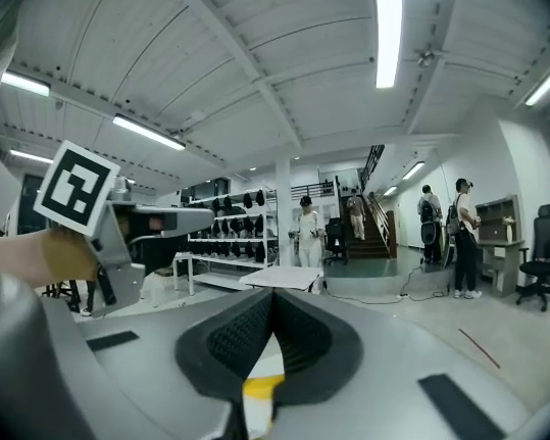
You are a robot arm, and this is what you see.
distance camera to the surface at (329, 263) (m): 3.57
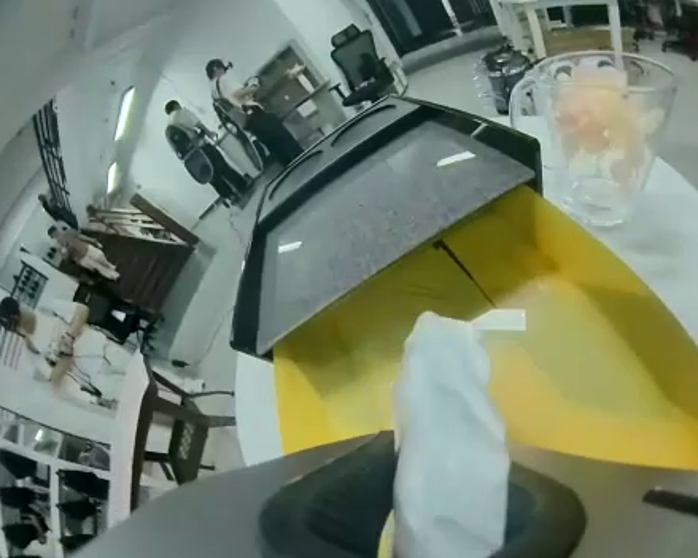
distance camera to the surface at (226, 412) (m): 1.40
